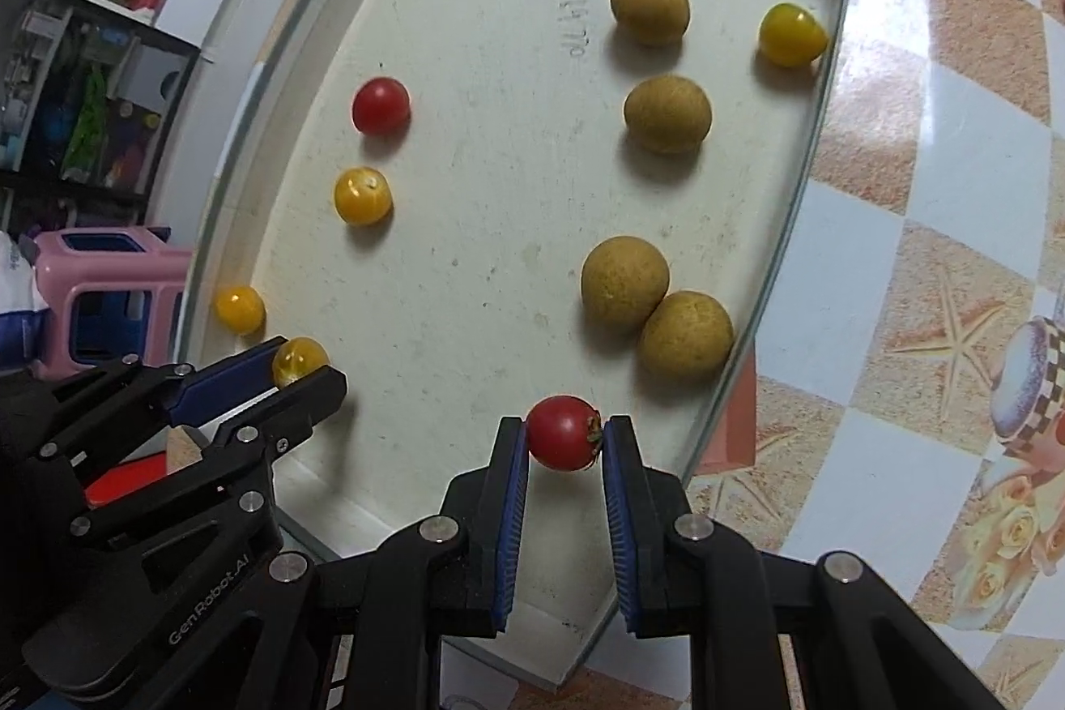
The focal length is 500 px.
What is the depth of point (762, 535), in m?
0.148
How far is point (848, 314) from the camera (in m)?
0.143
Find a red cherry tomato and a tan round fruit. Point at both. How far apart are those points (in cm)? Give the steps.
Red cherry tomato: pixel (563, 426), depth ≈ 12.5 cm
Tan round fruit: pixel (625, 272), depth ≈ 13.7 cm
Offset across the image ≈ 4.3 cm
Depth offset = 13.7 − 12.5 = 1.2 cm
Total distance = √(offset across the image² + depth offset²) = √(4.3² + 1.2²) = 4.5 cm
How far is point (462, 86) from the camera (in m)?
0.177
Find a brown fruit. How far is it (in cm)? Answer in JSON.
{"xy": [666, 112], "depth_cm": 13.6}
